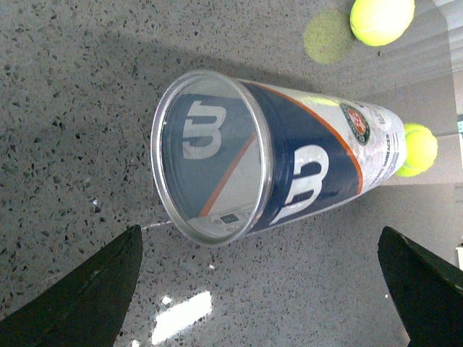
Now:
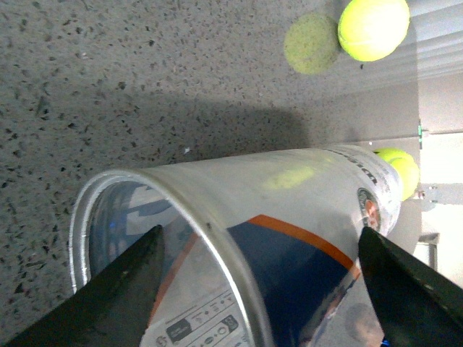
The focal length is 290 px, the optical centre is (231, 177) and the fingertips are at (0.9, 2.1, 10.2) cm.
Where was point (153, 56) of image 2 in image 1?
[197, 42]
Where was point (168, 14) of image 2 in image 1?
[206, 13]
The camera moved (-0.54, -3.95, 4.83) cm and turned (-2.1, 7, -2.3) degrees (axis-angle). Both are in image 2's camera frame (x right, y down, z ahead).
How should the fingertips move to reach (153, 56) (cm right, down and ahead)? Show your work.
Same point in image 1: (197, 42)
Lens distortion: small
Without the rotation = (197, 42) rotated by (2.1, -7, 2.3) degrees = (165, 24)
Shift in y = 24 - 56 = -32 px
Pixels from centre = 24 - 177 = -153 px
Depth = (focal length * move down - pixels from centre * move ahead) / shift = (290 * (-3.95) - (-153) * 4.83) / (-32) = (-1145.5 - (-738.99)) / (-32) = -406.51 / (-32) = 12.7 cm
Right of the camera = (x - centre x) * depth / focal length = (153 - 231) * 12.7 / 290 = -3.4 cm
Down from the camera = (y - centre y) * depth / focal length = (56 - 177) * 12.7 / 290 = -5.3 cm
From the fingertips = (right, down, depth) - fingertips = (-3.4, -5.3, 12.7) - (0.9, 2.1, 10.2) = (-4.3, -7.4, 2.5) cm
Would closing now pinch that exact spot? no
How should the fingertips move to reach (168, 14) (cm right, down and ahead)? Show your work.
Same point in image 1: (206, 13)
Lens distortion: small
Without the rotation = (206, 13) rotated by (2.1, -7, 2.3) degrees = (176, -6)
Shift in y = -6 - 14 = -20 px
Pixels from centre = -6 - 177 = -183 px
Depth = (focal length * move down - pixels from centre * move ahead) / shift = (290 * (-3.95) - (-183) * 4.83) / (-20) = (-1145.5 - (-883.89)) / (-20) = -261.61 / (-20) = 13.1 cm
Right of the camera = (x - centre x) * depth / focal length = (168 - 231) * 13.1 / 290 = -2.8 cm
Down from the camera = (y - centre y) * depth / focal length = (14 - 177) * 13.1 / 290 = -7.4 cm
From the fingertips = (right, down, depth) - fingertips = (-2.8, -7.4, 13.1) - (0.9, 2.1, 10.2) = (-3.7, -9.5, 2.9) cm
Would closing now pinch that exact spot? no
